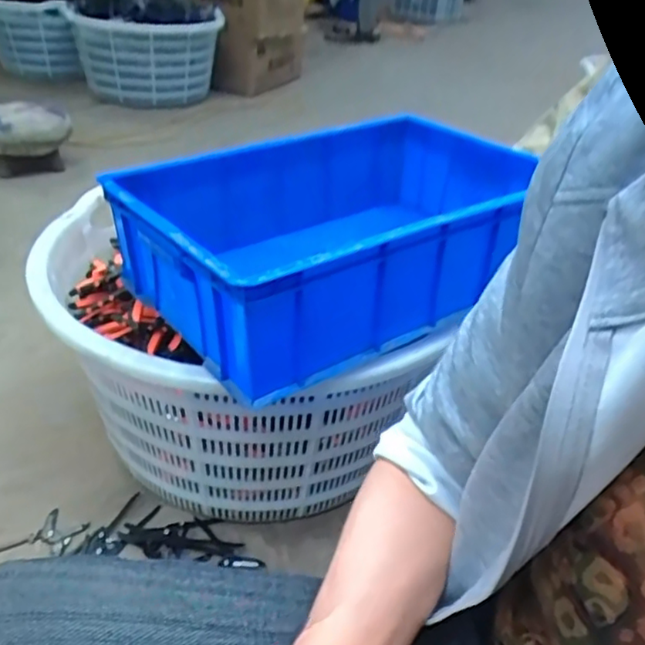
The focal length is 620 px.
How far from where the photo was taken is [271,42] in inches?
97.63

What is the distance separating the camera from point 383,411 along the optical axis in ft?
2.591

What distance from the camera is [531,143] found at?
162.1 centimetres

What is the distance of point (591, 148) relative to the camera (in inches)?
10.07

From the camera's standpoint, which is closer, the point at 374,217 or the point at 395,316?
the point at 395,316

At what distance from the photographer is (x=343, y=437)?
2.560 ft

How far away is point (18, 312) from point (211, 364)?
827 mm

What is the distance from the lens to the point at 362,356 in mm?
654

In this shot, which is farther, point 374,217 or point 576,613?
point 374,217

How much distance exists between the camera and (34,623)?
32.8 cm

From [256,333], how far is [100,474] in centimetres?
50.6

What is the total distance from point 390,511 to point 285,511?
0.529 metres

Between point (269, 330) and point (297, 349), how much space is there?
0.153 feet

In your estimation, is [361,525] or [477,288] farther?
[477,288]

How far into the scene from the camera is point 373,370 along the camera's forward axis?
2.209 feet

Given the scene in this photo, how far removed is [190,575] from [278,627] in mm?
62

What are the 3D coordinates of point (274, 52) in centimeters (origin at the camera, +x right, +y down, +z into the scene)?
(-19.6, -109.6, 250.7)

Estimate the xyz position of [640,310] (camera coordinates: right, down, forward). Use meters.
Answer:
(0.111, -0.004, 0.216)

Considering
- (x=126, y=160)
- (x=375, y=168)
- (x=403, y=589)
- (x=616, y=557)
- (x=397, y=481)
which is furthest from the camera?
(x=126, y=160)

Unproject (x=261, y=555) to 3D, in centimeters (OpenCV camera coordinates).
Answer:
(-8.2, 31.2, 82.8)

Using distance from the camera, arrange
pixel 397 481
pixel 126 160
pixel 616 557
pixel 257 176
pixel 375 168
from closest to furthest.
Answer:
pixel 616 557, pixel 397 481, pixel 257 176, pixel 375 168, pixel 126 160

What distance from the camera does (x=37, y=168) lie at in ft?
5.192

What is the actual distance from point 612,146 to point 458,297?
1.543 feet
